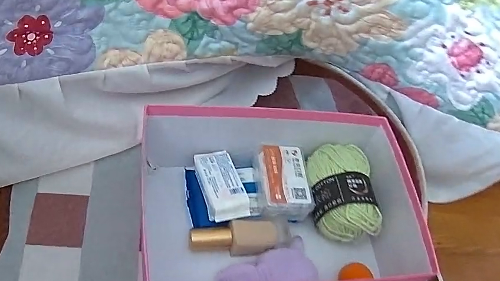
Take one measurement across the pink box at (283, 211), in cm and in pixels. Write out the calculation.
Actual size ≈ 30.5 cm
Endpoints: (142, 216), (420, 207)
Size in pixels = √((420 - 142)² + (216 - 207)²) = 278 px
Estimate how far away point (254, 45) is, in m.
0.465
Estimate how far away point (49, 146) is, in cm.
47.1
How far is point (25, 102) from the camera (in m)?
0.424
